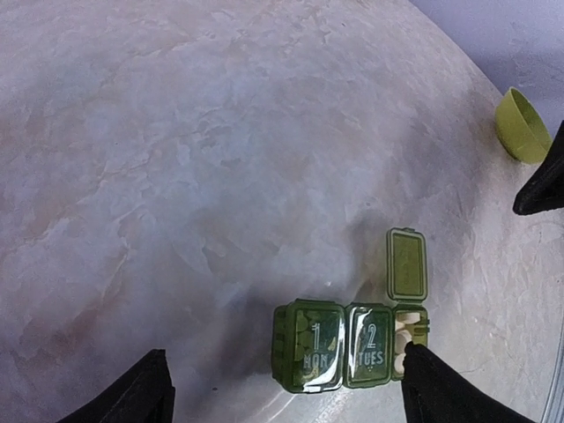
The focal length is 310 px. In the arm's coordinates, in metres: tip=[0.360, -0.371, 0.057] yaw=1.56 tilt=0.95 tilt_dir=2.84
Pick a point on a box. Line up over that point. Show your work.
Box: at (309, 345)
Spot straight below the gripper: (249, 360)
Offset right in the image ≈ 0.019 m
Offset up in the image ≈ 0.006 m
Image right, in the arm's axes = (cos(yaw), sin(yaw)) = (cos(1.56), sin(1.56)) = (0.011, 1.000)
Image up, in the arm's axes = (-sin(yaw), cos(yaw)) = (-1.000, 0.011)
Move = offset right * image right + offset up * image up = 0.019 * (0.011, 1.000) + 0.006 * (-1.000, 0.011) = (-0.006, 0.019) m
Target = tip + move = (0.360, -0.371) + (-0.006, 0.019) = (0.354, -0.352) m
Distance to move = sqrt((-0.006)^2 + 0.019^2) = 0.01992 m
Already lined up (within 0.02 m)? 0.01992 < 0.02, so yes
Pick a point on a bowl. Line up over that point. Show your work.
Bowl: at (520, 128)
Spot straight below the gripper: (249, 360)
Offset right in the image ≈ 0.312 m
Offset up in the image ≈ 0.214 m
Image right, in the arm's axes = (cos(yaw), sin(yaw)) = (cos(1.56), sin(1.56)) = (0.011, 1.000)
Image up, in the arm's axes = (-sin(yaw), cos(yaw)) = (-1.000, 0.011)
Move = offset right * image right + offset up * image up = 0.312 * (0.011, 1.000) + 0.214 * (-1.000, 0.011) = (-0.211, 0.314) m
Target = tip + move = (0.360, -0.371) + (-0.211, 0.314) = (0.149, -0.057) m
Distance to move = sqrt((-0.211)^2 + 0.314^2) = 0.378 m
Already lined up (within 0.02 m)? 0.378 >= 0.02, so no
